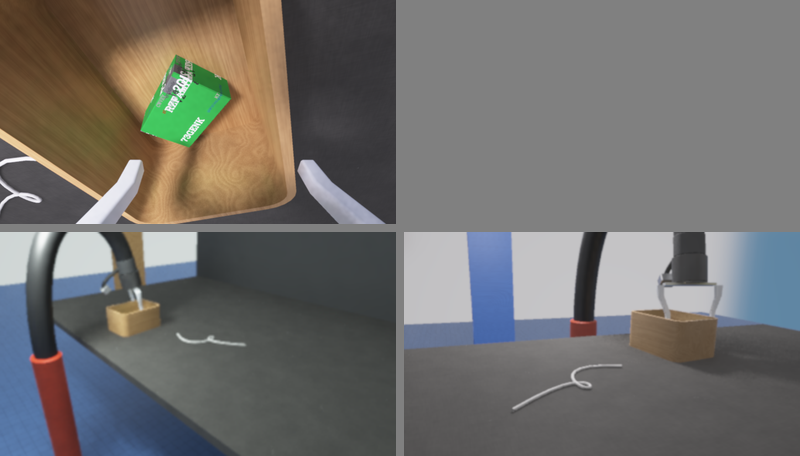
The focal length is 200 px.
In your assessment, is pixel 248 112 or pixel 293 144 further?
pixel 293 144

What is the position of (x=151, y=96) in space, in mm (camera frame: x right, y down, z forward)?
(-43, -14, 188)

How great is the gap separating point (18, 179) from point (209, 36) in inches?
12.99

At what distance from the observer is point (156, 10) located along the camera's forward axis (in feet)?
0.46

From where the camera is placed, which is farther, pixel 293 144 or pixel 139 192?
pixel 293 144

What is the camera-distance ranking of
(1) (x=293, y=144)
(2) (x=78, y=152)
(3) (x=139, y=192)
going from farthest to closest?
(1) (x=293, y=144) > (3) (x=139, y=192) > (2) (x=78, y=152)

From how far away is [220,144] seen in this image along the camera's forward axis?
8.17 inches

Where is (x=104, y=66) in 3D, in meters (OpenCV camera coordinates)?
(-0.077, -0.038, 0.166)

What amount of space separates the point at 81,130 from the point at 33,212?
35.4 cm

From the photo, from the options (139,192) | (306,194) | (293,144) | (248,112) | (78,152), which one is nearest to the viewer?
(78,152)

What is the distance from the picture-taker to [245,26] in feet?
0.36

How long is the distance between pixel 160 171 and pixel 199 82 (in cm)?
10.9

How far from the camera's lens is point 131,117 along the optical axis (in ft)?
0.65

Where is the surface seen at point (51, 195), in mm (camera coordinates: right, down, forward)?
(-231, 132, 318)

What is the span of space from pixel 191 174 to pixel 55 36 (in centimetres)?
15.4

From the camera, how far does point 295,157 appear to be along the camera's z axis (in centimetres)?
26.3

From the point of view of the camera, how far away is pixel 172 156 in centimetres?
21.9

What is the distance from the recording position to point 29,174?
277 millimetres

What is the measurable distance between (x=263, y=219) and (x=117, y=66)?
1.292ft

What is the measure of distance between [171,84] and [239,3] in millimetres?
69

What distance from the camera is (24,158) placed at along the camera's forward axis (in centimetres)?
24.6

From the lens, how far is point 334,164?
0.903 ft
